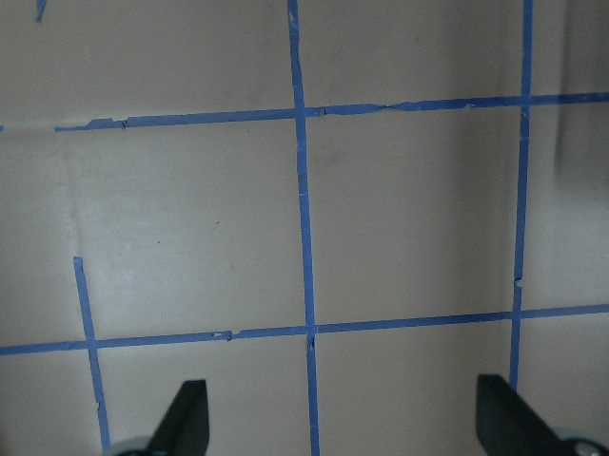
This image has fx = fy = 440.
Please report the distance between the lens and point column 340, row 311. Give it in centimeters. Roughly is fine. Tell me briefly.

Somewhere near 50 cm.

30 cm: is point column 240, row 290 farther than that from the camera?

yes

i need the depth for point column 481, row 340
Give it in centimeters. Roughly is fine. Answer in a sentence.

The camera is 52 cm from point column 481, row 340.

